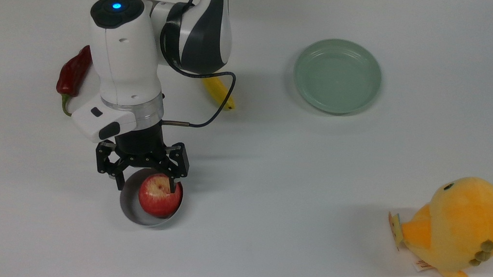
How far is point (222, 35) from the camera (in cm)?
63.5
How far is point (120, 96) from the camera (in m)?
0.608
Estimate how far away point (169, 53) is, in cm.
64.2
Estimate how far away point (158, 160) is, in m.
0.731
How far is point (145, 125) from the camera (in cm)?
64.9
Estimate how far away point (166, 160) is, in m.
0.756
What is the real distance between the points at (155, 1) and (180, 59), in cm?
9.6
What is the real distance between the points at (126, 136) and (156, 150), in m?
0.065
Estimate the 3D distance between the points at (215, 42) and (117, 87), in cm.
15.4
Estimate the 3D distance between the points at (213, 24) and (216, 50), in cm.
3.7
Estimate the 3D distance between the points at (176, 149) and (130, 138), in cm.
8.5
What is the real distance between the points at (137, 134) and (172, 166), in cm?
12.2
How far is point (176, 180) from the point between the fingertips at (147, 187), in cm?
6.4
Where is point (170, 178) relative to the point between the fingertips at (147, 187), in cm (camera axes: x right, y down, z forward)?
5.0, -1.9, -3.4
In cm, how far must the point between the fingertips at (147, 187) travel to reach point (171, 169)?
6.5
